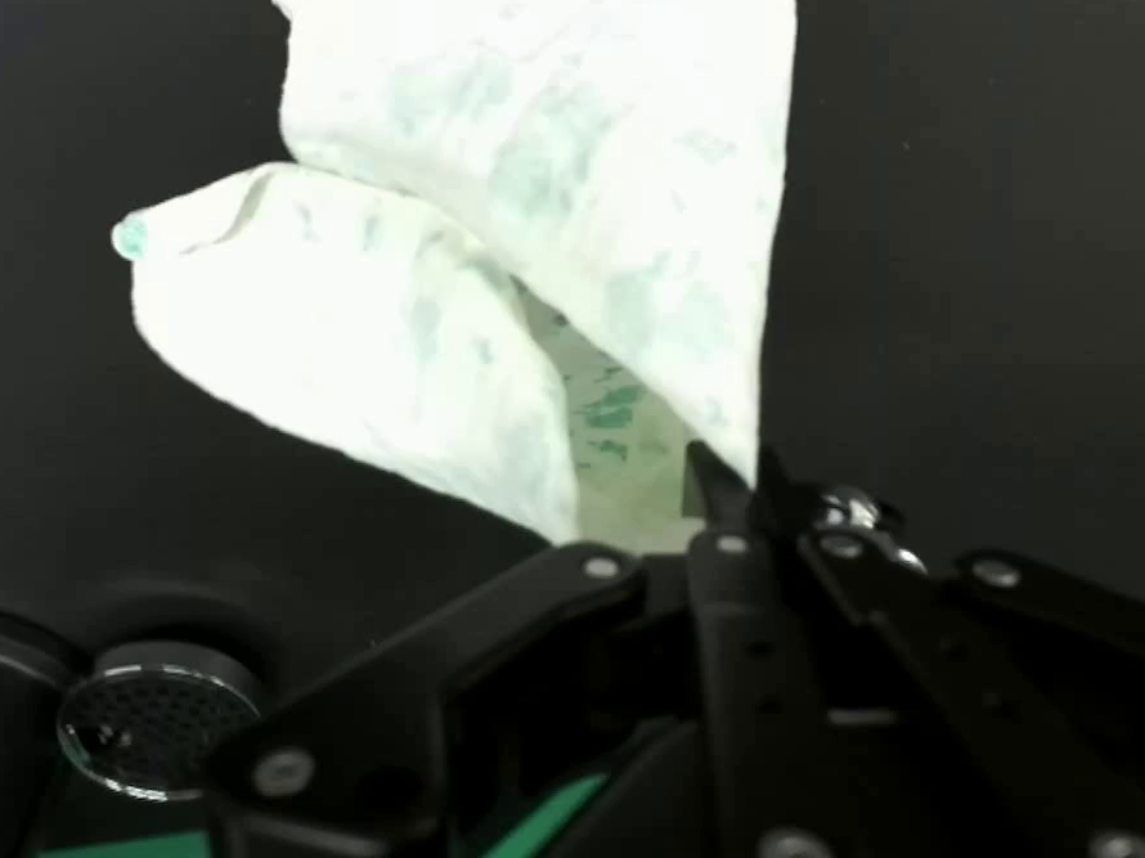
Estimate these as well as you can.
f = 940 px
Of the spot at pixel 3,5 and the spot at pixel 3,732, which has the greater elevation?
the spot at pixel 3,732

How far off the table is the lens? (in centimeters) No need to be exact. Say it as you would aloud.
thirty-two centimetres

